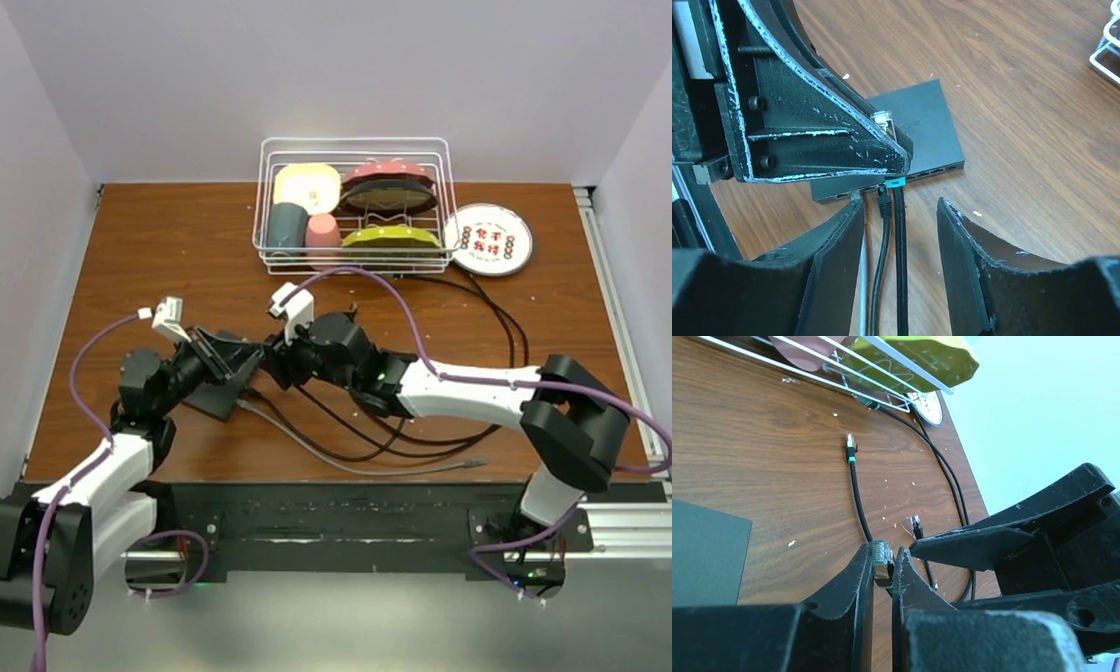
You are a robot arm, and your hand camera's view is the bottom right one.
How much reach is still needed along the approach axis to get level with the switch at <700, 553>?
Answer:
1.5 centimeters
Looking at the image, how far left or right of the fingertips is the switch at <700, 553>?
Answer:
Left: 12.2 centimeters
